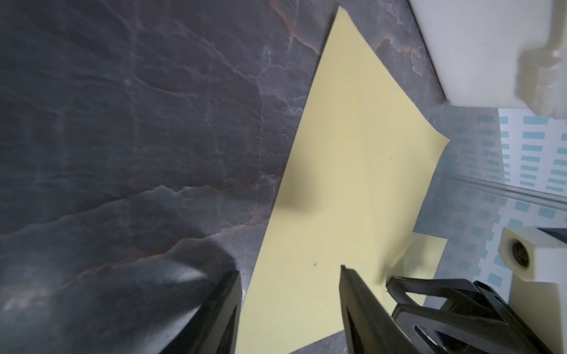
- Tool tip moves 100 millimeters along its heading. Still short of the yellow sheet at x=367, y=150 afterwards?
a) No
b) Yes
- a
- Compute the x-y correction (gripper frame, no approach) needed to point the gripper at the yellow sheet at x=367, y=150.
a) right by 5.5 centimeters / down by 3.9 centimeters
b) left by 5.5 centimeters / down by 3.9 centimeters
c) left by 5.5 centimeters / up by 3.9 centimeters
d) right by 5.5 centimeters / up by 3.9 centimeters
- d
